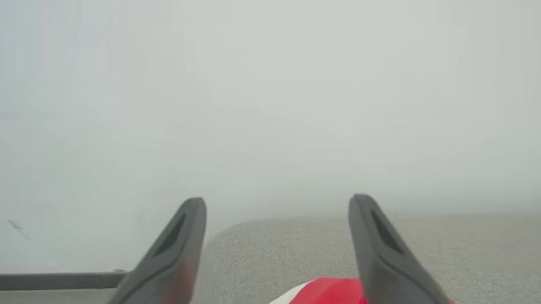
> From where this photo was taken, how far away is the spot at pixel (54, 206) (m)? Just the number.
0.744
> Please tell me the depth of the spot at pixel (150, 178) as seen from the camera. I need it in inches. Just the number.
29.0
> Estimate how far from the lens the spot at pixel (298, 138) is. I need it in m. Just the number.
0.729
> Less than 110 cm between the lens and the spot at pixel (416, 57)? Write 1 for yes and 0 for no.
1
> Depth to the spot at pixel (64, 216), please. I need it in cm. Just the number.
75.7
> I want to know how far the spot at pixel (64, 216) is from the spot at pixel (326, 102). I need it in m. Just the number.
0.601
